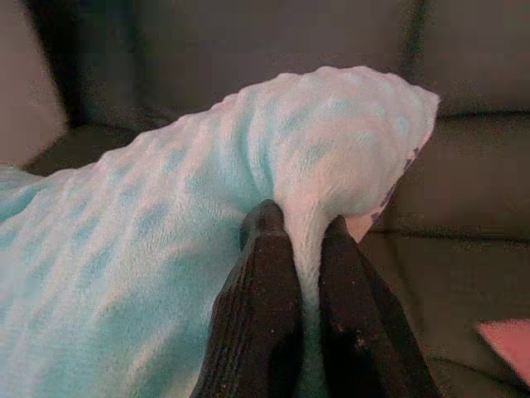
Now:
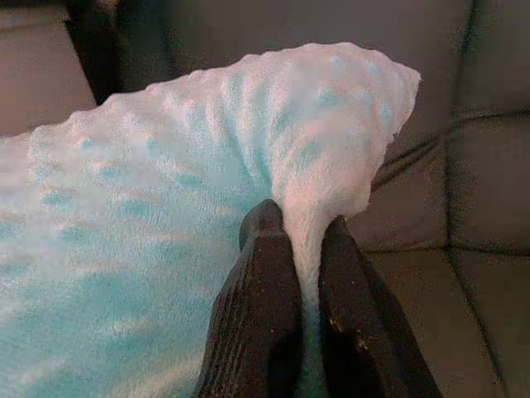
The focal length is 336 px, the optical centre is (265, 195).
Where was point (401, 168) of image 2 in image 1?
hidden
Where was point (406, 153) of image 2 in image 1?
hidden
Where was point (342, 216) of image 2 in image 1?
on the gripper
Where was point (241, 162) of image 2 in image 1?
moved
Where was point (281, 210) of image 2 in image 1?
on the gripper
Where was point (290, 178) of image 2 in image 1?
moved
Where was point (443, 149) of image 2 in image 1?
hidden
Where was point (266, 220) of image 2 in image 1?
on the gripper
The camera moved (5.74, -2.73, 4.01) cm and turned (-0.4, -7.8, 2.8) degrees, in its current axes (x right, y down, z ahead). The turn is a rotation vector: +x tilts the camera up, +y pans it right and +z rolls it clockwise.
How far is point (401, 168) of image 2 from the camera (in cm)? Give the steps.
Match in image 1: hidden, so can't triangulate
Depth by eye: about 58.5 cm
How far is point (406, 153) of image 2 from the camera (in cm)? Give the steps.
Match in image 1: hidden, so can't triangulate
Depth by eye: about 57.9 cm
